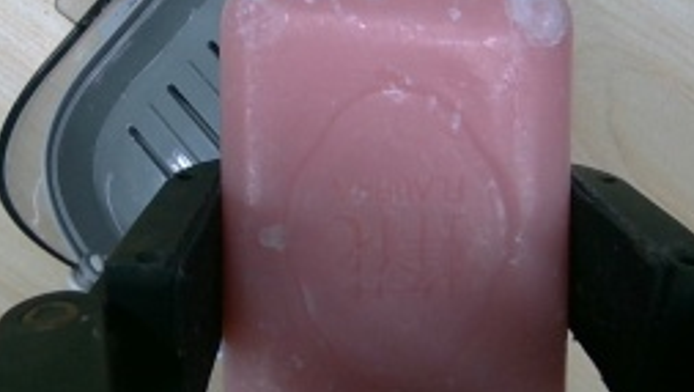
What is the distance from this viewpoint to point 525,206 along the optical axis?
0.083m

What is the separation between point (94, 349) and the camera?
0.204ft

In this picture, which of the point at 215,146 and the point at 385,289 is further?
the point at 215,146

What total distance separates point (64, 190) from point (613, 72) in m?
0.165

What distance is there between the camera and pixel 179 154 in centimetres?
16.5

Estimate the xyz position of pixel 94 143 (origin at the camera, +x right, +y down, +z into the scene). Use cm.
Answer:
(-7.1, -1.5, 16.7)

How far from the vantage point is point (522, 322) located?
8.5 cm

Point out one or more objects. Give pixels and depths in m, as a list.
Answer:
- soap dish (116, 100): 0.165 m

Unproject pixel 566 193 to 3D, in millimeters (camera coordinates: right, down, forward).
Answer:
(31, 0, 86)

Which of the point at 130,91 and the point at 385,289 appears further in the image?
the point at 130,91

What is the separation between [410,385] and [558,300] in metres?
0.025

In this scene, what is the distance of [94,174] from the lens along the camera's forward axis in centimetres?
16.7

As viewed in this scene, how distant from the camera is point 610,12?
0.590 ft

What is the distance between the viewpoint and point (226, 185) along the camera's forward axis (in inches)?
3.38

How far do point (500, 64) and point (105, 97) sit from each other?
0.120 metres

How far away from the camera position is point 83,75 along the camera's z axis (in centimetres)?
15.5

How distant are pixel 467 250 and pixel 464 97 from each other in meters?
0.021

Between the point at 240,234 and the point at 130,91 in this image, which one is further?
the point at 130,91
